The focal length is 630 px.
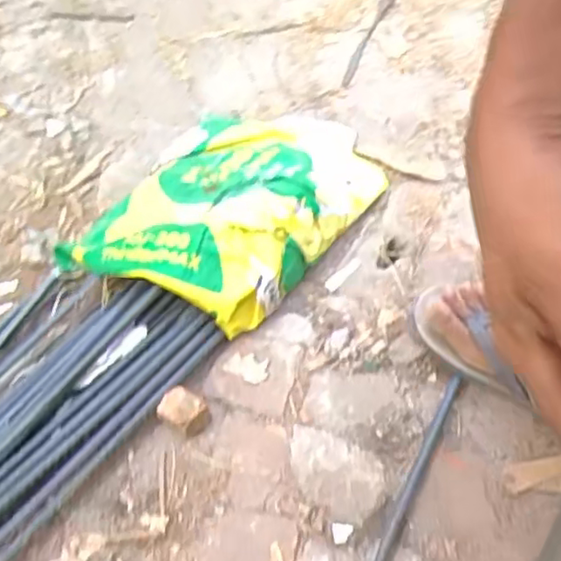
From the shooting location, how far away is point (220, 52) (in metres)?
1.151

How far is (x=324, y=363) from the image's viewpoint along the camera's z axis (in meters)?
0.732

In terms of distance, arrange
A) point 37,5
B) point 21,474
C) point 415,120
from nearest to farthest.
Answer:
1. point 21,474
2. point 415,120
3. point 37,5

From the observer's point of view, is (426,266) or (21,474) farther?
(426,266)

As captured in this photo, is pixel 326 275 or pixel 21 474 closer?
pixel 21 474

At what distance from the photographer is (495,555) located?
59.5 centimetres

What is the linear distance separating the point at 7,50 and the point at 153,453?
2.866ft

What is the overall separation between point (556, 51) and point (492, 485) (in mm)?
499

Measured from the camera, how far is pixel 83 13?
4.000 ft

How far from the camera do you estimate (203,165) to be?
0.857 m

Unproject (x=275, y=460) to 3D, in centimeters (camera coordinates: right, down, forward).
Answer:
(-0.6, 18.9, 66.9)

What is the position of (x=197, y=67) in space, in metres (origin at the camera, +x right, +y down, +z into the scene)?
(-0.144, -0.370, 1.095)

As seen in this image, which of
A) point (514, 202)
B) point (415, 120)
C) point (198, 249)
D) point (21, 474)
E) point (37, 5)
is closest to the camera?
point (514, 202)

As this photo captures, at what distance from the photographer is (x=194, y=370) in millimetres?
724

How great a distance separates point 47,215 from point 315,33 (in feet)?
2.035

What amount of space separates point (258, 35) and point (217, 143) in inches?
14.54

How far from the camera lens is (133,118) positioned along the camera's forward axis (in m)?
1.045

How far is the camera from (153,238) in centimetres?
72.5

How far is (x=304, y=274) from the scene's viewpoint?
807 mm

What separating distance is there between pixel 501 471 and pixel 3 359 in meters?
0.573

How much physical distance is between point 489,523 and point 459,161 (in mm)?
527

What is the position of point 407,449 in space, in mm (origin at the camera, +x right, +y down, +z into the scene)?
(133, 178, 668)

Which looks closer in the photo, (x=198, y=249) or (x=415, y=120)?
(x=198, y=249)
